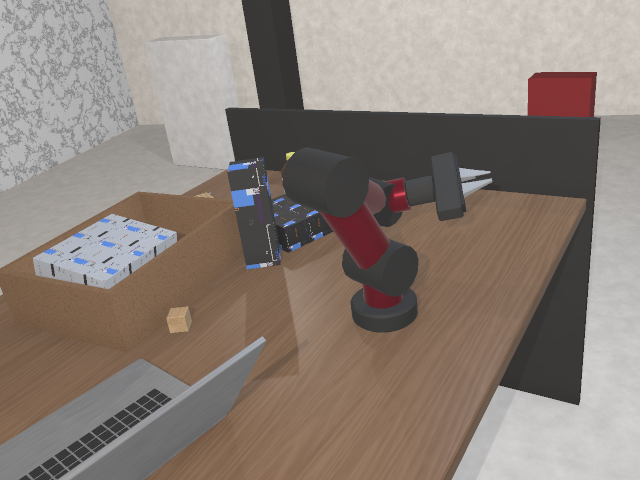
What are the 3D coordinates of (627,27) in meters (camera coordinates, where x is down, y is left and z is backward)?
(-1.270, -1.837, -3.702)

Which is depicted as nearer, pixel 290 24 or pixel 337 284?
pixel 337 284

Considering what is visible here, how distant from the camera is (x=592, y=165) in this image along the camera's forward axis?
1.408m

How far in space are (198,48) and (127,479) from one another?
10.612 ft

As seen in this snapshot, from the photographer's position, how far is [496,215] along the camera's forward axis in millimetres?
1394

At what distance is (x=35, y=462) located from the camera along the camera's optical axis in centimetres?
85.2

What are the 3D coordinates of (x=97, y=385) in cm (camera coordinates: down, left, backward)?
(23.3, 35.6, -99.2)

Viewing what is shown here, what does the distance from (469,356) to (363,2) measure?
3697mm

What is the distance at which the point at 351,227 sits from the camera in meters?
0.939

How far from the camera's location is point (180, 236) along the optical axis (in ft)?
4.812

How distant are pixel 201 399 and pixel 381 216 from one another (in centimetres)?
59.9

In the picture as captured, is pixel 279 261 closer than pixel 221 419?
No

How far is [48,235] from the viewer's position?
332.2 cm

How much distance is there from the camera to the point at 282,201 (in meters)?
1.470

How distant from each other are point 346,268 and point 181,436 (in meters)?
0.394

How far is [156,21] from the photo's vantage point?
4.829 meters

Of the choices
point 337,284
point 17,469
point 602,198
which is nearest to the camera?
point 17,469
